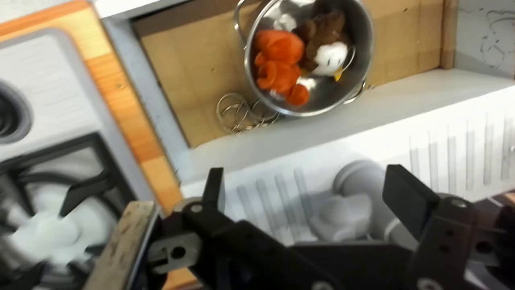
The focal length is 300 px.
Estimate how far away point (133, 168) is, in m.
0.239
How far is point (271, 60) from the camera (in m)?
0.279
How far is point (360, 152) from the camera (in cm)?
27.0
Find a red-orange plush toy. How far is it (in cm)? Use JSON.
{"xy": [279, 45], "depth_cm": 27.5}
